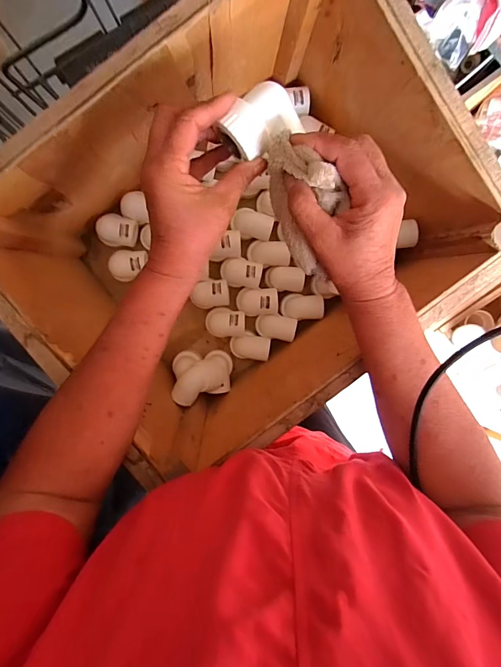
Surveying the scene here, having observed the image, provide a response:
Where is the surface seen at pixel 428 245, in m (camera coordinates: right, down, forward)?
(0.212, -0.105, 0.443)

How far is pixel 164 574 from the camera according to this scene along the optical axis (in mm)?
200

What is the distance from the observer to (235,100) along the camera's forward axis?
0.271 meters

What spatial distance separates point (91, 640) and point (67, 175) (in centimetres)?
37.2

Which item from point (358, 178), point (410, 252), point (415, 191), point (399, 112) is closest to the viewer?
point (358, 178)

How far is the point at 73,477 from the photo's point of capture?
0.910 feet

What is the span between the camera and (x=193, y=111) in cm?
25.5

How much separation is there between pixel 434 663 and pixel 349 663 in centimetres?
3.7

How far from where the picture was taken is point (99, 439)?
0.287 m

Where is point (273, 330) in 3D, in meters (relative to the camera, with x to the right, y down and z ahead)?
(0.033, -0.004, 0.542)

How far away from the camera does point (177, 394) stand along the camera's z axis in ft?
1.629

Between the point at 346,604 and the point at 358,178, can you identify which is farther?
the point at 358,178

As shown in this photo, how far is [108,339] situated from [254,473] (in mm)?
149

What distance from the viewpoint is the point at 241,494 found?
0.790 ft

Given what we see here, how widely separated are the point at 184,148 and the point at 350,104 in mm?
255

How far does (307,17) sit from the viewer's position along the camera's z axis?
1.169 feet

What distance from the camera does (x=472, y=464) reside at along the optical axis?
0.293 m

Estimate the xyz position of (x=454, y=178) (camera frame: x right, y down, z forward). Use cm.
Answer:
(19.2, -14.6, 35.0)

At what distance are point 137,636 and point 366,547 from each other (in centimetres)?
12.6

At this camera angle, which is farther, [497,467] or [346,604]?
[497,467]

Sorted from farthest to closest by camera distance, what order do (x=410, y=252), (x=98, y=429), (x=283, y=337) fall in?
(x=283, y=337) > (x=410, y=252) > (x=98, y=429)

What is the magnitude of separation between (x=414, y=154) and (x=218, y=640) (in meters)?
0.422

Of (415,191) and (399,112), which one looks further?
(415,191)
